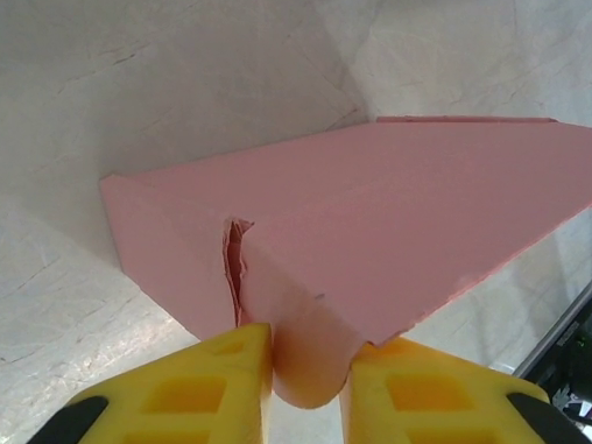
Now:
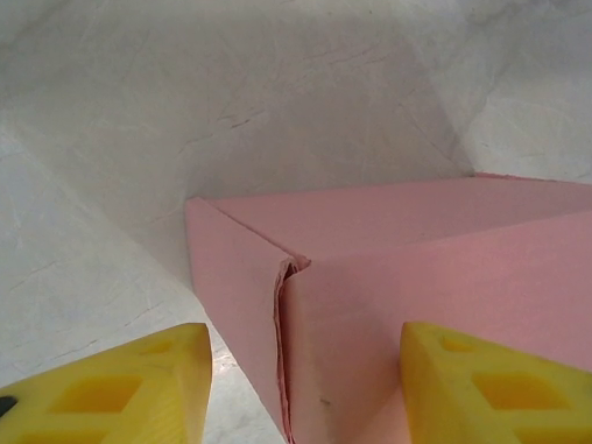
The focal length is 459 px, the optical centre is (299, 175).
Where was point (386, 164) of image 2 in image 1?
[281, 97]
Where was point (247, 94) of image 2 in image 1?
[129, 26]
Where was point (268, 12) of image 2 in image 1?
out of view
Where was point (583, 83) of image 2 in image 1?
[451, 15]
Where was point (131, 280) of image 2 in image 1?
[19, 237]
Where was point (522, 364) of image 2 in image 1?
on the gripper
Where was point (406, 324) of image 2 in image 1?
moved
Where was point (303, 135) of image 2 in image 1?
[195, 69]
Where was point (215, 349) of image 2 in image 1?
[125, 300]
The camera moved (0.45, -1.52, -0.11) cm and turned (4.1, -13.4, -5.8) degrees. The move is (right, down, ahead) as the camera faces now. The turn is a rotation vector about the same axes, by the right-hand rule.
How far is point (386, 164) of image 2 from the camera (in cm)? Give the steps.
Match in image 1: (281, 97)
Lens distortion: small
Without the rotation = (281, 97) rotated by (-4.1, 13.4, 5.8) degrees = (395, 133)
Shift in y = 133 - 164 = -31 px
Pixels from centre = 133 - 175 = -42 px
Depth = (focal length · move down - pixels from centre · move ahead) / shift = (459 · (-1.52) - (-42) · (-0.11)) / (-31) = (-697.68 - 4.62) / (-31) = -702.3 / (-31) = 22.7 cm
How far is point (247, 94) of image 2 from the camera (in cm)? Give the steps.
Match in image 1: (129, 26)
Lens distortion: small
Without the rotation = (129, 26) rotated by (-4.1, 13.4, 5.8) degrees = (258, 58)
Shift in y = 58 - 94 = -36 px
Pixels from centre = 58 - 175 = -117 px
Depth = (focal length · move down - pixels from centre · move ahead) / shift = (459 · (-1.52) - (-117) · (-0.11)) / (-36) = (-697.68 - 12.87) / (-36) = -710.55 / (-36) = 19.7 cm
